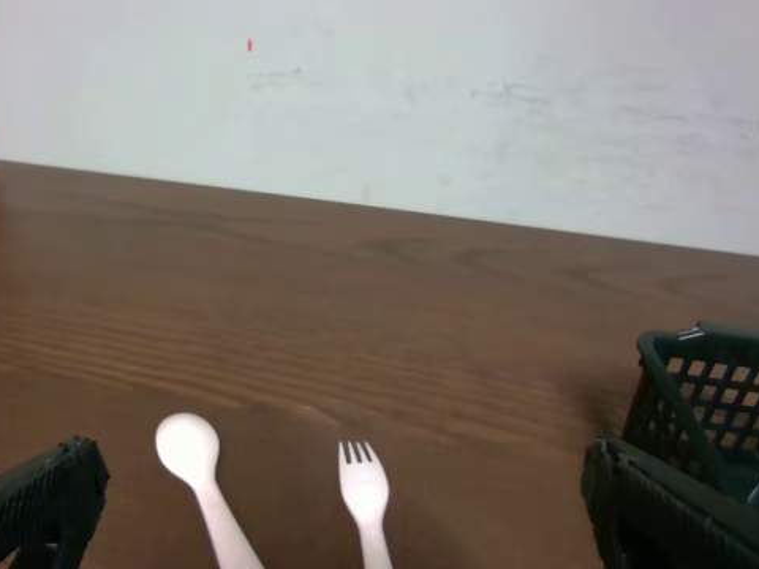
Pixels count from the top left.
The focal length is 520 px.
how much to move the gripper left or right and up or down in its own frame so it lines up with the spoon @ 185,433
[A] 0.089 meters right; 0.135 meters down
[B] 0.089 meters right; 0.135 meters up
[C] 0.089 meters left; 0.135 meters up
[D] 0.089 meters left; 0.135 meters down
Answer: D
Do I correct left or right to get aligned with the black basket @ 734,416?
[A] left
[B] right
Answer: B
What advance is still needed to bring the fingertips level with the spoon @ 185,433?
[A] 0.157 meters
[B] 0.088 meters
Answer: A
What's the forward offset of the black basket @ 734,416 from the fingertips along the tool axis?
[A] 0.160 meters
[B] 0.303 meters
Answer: A
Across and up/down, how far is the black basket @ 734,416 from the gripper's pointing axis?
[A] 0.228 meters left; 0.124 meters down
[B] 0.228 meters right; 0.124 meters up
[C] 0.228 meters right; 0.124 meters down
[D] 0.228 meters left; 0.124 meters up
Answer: C
